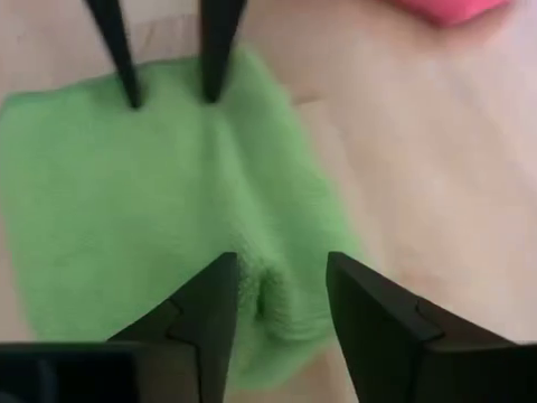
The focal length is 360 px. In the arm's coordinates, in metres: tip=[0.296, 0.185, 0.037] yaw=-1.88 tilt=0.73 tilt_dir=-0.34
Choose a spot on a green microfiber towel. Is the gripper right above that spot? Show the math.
Green microfiber towel: at (145, 189)
Where the gripper would land: (279, 282)
Error right in the picture ≈ -0.056 m
Error up in the picture ≈ 0.040 m
Picture right, in the arm's axes = (cos(yaw), sin(yaw)) = (cos(-1.88), sin(-1.88)) = (-0.304, -0.953)
Picture up, in the arm's axes = (-sin(yaw), cos(yaw)) = (0.953, -0.304)
Move = error right × picture right + error up × picture up = -0.056 × (-0.304, -0.953) + 0.040 × (0.953, -0.304) = (0.055, 0.041) m
New position = tip + move = (0.296, 0.185) + (0.055, 0.041) = (0.351, 0.226) m
Length of the move = √(0.055² + 0.041²) = 0.069 m
Lined up (within 0.02 m)? 0.069 ≥ 0.02, so no
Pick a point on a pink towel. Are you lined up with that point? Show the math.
Pink towel: at (449, 16)
Where the gripper would land: (279, 282)
Error right in the picture ≈ 0.108 m
Error up in the picture ≈ 0.162 m
Picture right, in the arm's axes = (cos(yaw), sin(yaw)) = (cos(-1.88), sin(-1.88)) = (-0.304, -0.953)
Picture up, in the arm's axes = (-sin(yaw), cos(yaw)) = (0.953, -0.304)
Move = error right × picture right + error up × picture up = 0.108 × (-0.304, -0.953) + 0.162 × (0.953, -0.304) = (0.122, -0.152) m
New position = tip + move = (0.296, 0.185) + (0.122, -0.152) = (0.418, 0.033) m
Length of the move = √(0.122² + (-0.152)²) = 0.195 m
Lined up (within 0.02 m)? 0.195 ≥ 0.02, so no
